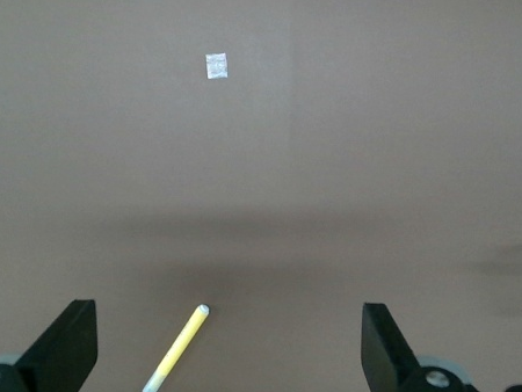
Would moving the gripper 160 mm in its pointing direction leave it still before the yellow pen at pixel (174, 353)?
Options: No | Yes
Yes

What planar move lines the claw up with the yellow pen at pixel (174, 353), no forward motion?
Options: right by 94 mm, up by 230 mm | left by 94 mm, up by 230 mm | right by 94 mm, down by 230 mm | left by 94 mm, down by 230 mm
left by 94 mm, down by 230 mm

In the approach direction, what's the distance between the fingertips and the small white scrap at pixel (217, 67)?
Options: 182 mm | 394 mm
394 mm

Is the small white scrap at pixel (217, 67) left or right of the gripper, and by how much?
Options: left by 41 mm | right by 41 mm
left by 41 mm

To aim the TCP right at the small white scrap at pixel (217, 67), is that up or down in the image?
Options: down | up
up

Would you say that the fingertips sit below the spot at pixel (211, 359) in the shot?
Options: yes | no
no

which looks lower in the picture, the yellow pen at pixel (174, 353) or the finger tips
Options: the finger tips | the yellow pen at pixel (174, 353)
the yellow pen at pixel (174, 353)

